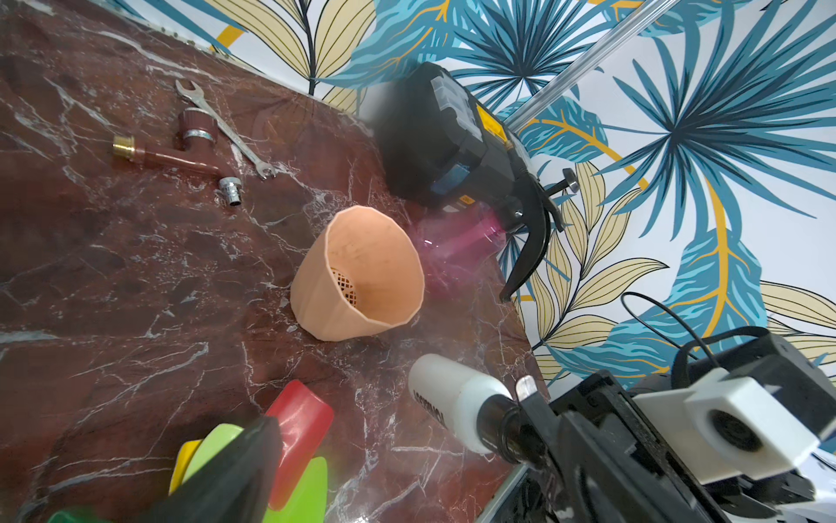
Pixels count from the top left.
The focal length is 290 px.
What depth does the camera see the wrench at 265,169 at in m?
0.413m
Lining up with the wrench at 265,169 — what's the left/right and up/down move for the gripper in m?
Left by 0.213m, up by 0.009m
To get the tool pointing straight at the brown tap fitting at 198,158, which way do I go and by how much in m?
Left by 0.250m, up by 0.034m
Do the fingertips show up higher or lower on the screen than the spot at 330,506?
Higher
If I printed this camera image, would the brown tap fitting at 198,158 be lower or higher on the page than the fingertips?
Higher
